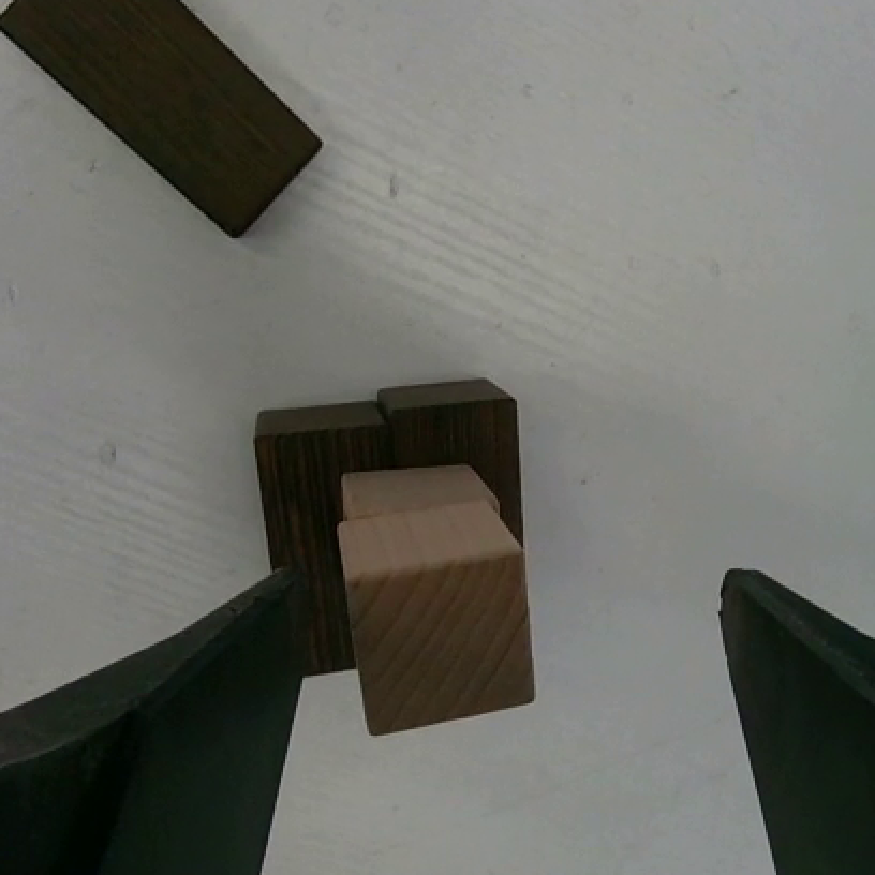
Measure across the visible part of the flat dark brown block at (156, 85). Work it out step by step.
Actual size ≈ 2.9 cm
Endpoints: (114, 132), (206, 31)
Size in pixels = √((206 - 114)² + (132 - 31)²) = 137 px
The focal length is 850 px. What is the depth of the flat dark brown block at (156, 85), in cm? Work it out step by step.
Distance from the camera = focal length × actual size / size in pixels = 850 × 2.9 / 137 = 18.0 cm
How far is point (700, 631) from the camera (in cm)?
25.9
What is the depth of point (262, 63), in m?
0.190
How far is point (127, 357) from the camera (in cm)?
19.7
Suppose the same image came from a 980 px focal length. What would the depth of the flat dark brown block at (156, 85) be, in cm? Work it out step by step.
Distance from the camera = focal length × actual size / size in pixels = 980 × 2.9 / 137 = 20.7 cm
